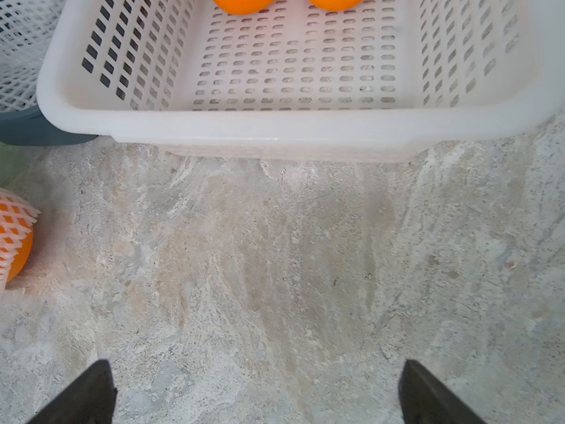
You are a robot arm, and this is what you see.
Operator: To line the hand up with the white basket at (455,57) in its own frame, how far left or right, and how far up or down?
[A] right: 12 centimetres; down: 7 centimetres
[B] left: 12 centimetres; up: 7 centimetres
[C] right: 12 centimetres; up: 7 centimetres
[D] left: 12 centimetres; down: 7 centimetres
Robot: C
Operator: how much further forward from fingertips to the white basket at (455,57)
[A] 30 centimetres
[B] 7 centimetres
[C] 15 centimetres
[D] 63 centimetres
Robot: C
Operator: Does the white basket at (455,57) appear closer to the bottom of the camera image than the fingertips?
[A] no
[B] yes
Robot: A
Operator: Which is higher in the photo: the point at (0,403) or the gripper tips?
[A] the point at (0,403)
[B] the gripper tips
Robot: B
